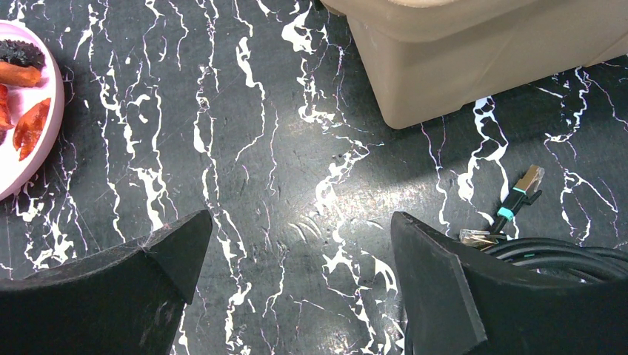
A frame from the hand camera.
If the gripper was sweeping leftward in the camera view to line up with the food at <31, 123> and stopped now, which describes its error, stopped short or overshot?
=> stopped short
Which half of the photo would you search to find the food at <31, 123>, right or left?
=> left
